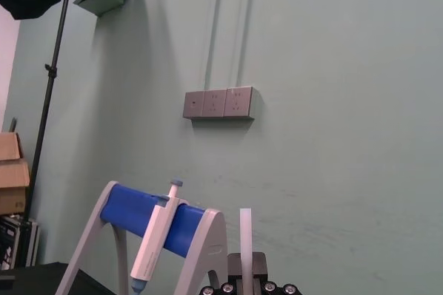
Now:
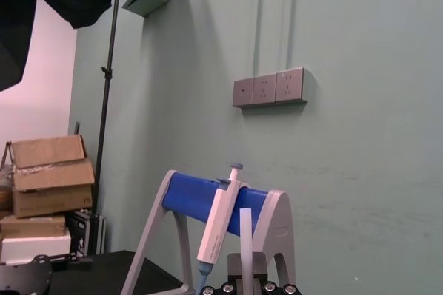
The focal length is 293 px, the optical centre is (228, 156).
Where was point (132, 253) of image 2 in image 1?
[65, 265]
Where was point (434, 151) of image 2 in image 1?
[361, 174]
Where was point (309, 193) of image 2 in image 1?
[251, 207]
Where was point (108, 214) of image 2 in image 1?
[43, 221]
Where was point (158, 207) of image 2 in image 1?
[95, 218]
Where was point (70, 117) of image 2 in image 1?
[6, 113]
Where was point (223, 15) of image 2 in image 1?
[179, 25]
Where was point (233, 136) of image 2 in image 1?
[182, 147]
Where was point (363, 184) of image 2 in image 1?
[300, 201]
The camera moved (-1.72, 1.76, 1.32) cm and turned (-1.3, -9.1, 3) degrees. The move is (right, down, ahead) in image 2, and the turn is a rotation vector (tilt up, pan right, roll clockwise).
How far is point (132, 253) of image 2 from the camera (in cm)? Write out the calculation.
Match in image 1: (65, 265)
Lens distortion: small
Corrected for the turn = (65, 265) rotated by (1.3, 9.1, -3) degrees = (128, 257)
Disparity in x = 128 - 132 = -4 px, too small to triangulate
Estimated depth ~ 85.5 cm
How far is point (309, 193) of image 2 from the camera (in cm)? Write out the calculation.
Match in image 1: (251, 207)
Lens distortion: small
Corrected for the turn = (251, 207) rotated by (1.3, 9.1, -3) degrees = (301, 199)
Disparity in x = 301 - 309 = -8 px, too small to triangulate
Estimated depth ~ 77.7 cm
